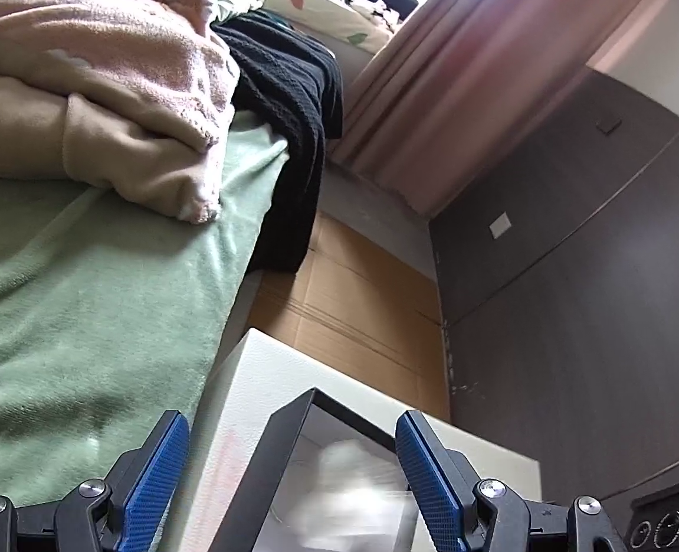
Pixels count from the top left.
- Tell me whether the black box near x=260, y=497 is closer to the camera than the white table near x=240, y=381.
= yes
- What's the camera depth reading for the spot at pixel x=560, y=227? Give it in centimeters. Digits only.
= 101.9
- Between the white table near x=240, y=381 and the spot at pixel x=472, y=443, what's the distance? Give it in centimeters. Digits only.
= 26.9
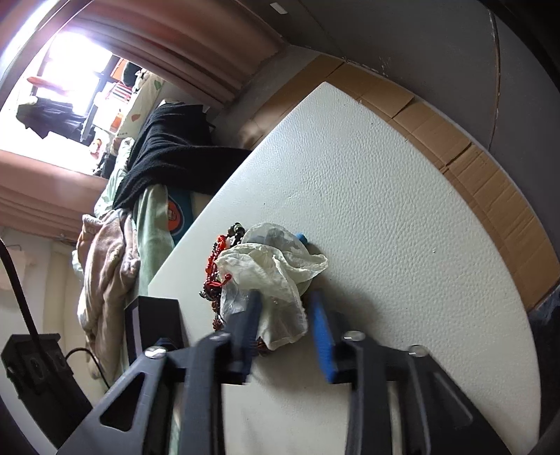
- Tell me whether the bed near x=147, y=224 is closer to the camera than the spot at pixel x=245, y=330.
= no
- What's the camera depth reading for the spot at pixel x=434, y=86? Give it in centimeters. Digits only.
= 37.0
- Between the bed near x=147, y=224 and the spot at pixel x=429, y=212, what's the distance? Give it in centimeters. Digits only.
= 57.8
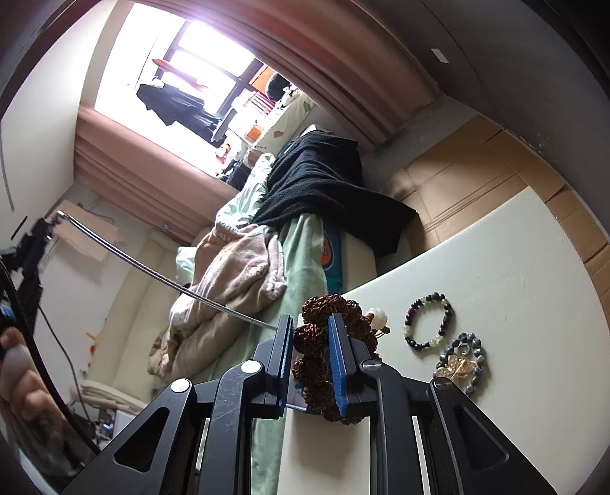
- Tell me whether the spot at pixel x=277, y=76 is closer to the camera than the spot at pixel x=317, y=83.
= no
- What's the camera depth reading for the spot at pixel x=136, y=358? Give it in centimeters. Digits only.
= 155.5
- Between the spot at pixel x=317, y=83 and the spot at pixel x=277, y=76, what's the distance? Give it in centimeters. Digits only.
= 40.3
